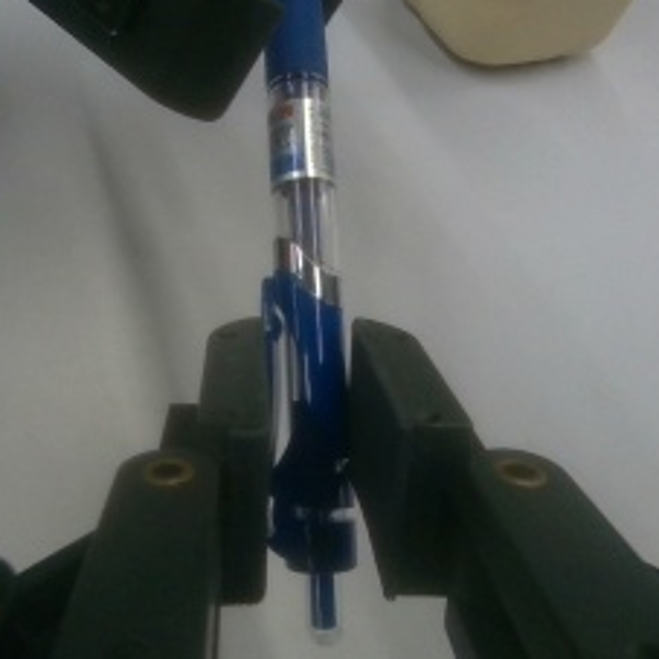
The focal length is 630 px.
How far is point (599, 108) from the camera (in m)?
0.27
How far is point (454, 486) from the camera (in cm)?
7.0
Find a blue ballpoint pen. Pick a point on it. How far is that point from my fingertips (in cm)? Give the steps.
Where the fingertips would meet: pixel (298, 365), depth ≈ 11.2 cm
Blue ballpoint pen: pixel (312, 494), depth ≈ 8.6 cm
Forward = object depth - fingertip depth = 8.6 - 11.2 = -2.6 cm
Right of the fingertips ≈ 0.0 cm
Down from the fingertips ≈ 1.6 cm
Straight-line distance = √(forward² + right² + down²) = √((-2.6)² + 0.0² + 1.6²) = 3.1 cm
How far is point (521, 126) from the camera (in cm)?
25.8
